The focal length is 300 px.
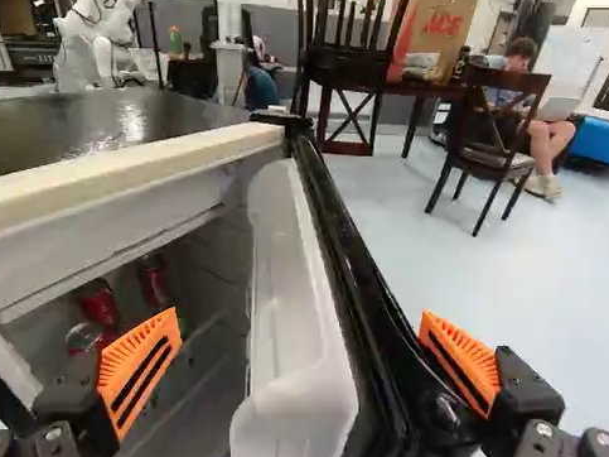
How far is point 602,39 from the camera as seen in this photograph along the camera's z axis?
5.246 m

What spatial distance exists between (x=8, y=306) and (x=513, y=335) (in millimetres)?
1550

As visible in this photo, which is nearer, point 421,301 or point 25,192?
point 25,192

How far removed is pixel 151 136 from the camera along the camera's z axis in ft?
1.217

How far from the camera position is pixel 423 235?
1855 mm

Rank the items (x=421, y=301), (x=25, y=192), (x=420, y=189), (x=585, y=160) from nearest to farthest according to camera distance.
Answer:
(x=25, y=192)
(x=421, y=301)
(x=420, y=189)
(x=585, y=160)

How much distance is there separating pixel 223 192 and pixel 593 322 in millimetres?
1746

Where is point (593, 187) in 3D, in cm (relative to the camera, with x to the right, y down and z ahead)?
(284.9, -40.0, 296.3)

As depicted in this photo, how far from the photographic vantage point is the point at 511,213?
2.245m

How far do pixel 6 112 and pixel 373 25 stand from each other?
2342 millimetres

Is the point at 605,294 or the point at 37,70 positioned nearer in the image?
the point at 605,294

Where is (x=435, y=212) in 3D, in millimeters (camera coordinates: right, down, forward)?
(928, -105, 2145)

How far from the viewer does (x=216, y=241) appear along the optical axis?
697 mm

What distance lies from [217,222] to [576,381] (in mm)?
1396

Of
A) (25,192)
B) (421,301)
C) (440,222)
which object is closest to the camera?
(25,192)

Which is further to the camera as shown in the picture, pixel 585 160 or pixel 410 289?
pixel 585 160

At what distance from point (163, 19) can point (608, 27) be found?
7165 millimetres

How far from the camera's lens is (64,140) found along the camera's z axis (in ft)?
1.106

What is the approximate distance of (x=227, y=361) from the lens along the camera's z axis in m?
0.746

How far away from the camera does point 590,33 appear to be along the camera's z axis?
5305 millimetres

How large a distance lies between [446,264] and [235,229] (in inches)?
53.46

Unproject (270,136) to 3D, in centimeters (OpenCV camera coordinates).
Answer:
(-5.1, -13.5, 46.2)

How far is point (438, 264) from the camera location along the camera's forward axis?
161.4cm
